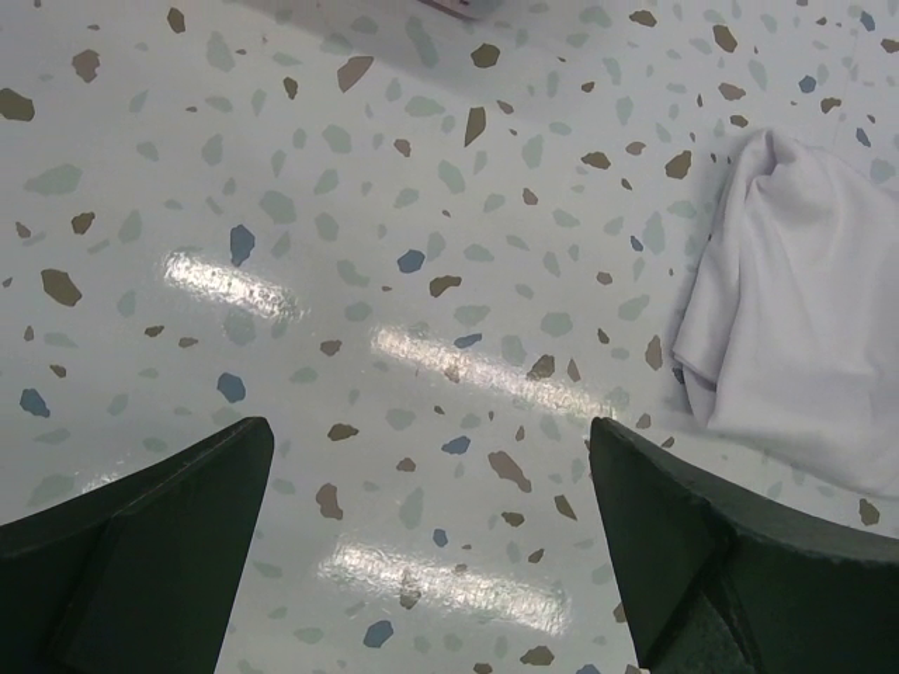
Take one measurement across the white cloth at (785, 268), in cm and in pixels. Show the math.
True size ~ 21.1 cm
Edges: (785, 136), (785, 459)
Size in pixels = 459 - 136 = 323 px
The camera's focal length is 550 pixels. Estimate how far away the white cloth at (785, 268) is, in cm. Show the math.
Depth = focal length * true size / size in pixels = 550 * 21.1 / 323 = 35.9 cm
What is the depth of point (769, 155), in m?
0.37
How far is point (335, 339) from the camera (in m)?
0.29
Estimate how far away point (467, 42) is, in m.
0.32
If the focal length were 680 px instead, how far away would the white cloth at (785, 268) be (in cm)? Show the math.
Depth = focal length * true size / size in pixels = 680 * 21.1 / 323 = 44.4 cm
